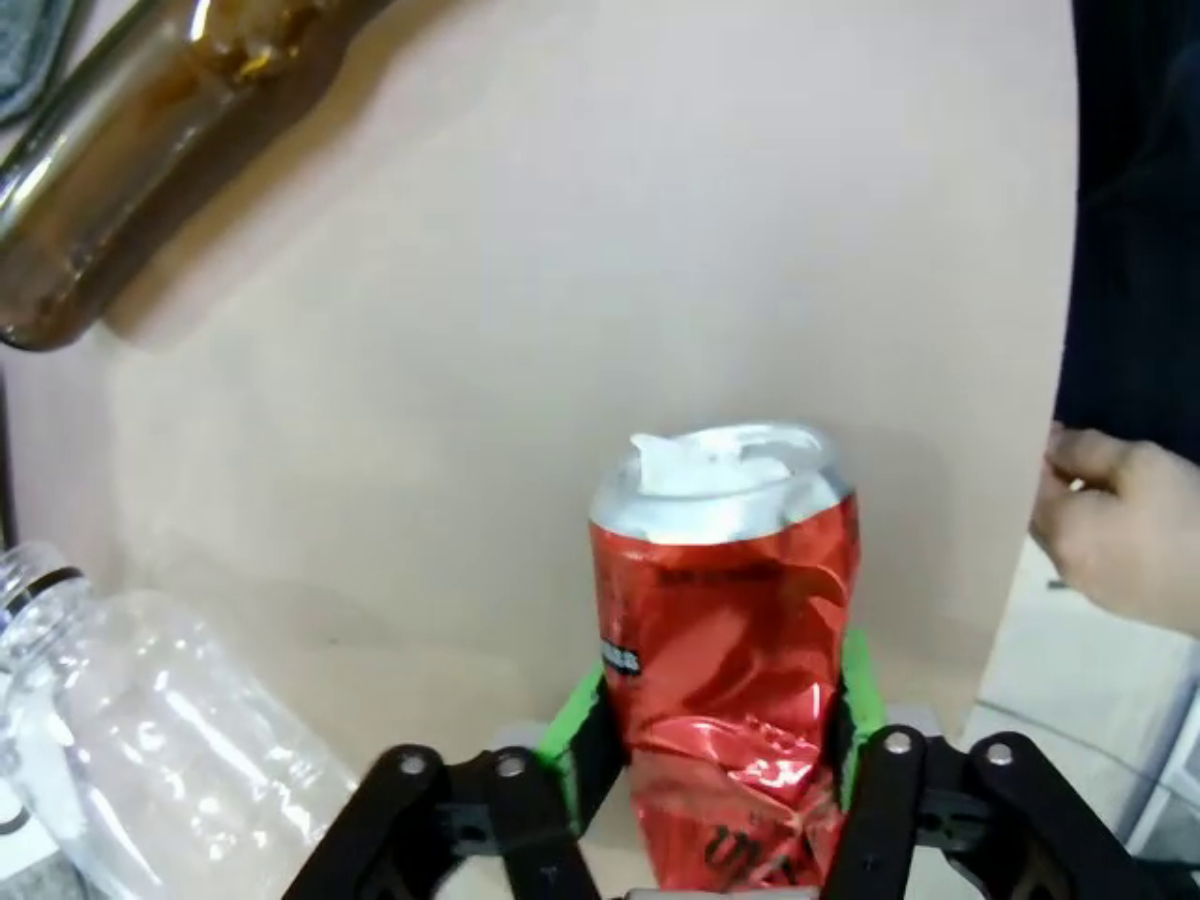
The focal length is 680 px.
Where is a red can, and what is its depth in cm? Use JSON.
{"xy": [722, 525], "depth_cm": 10.9}
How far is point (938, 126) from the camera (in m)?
0.14
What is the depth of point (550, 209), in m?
0.15
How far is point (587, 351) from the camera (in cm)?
15.6
